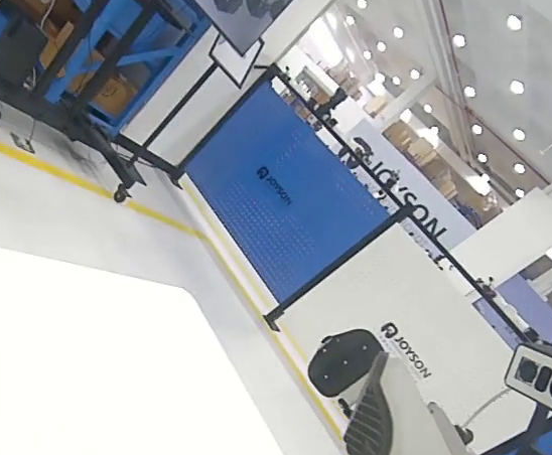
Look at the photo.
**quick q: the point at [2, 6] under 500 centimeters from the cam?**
yes

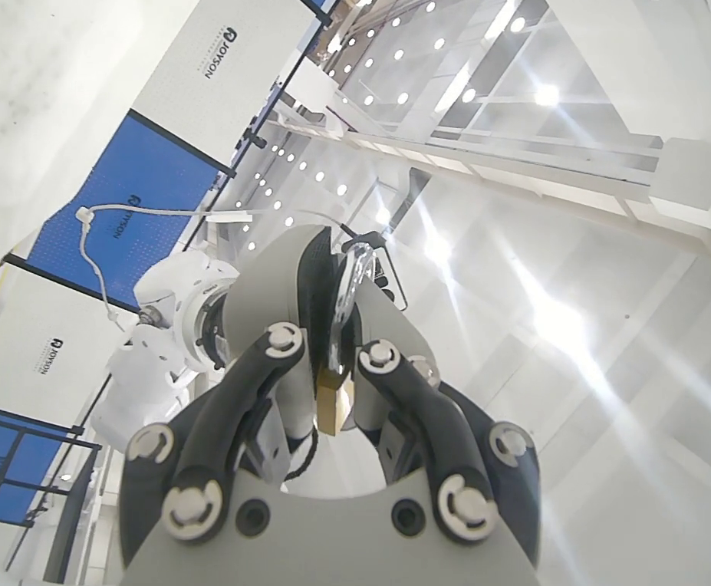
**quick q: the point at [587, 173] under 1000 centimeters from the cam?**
yes

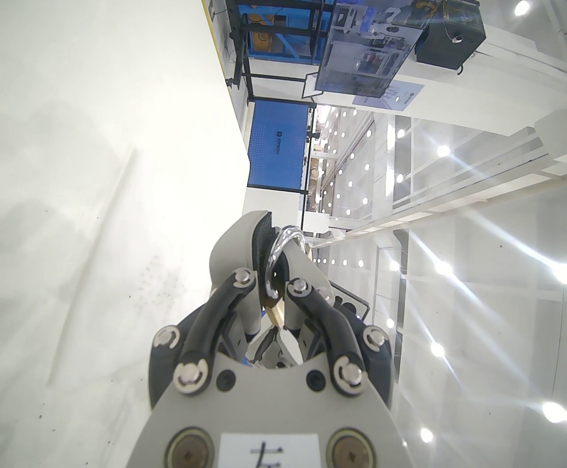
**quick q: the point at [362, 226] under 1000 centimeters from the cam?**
yes

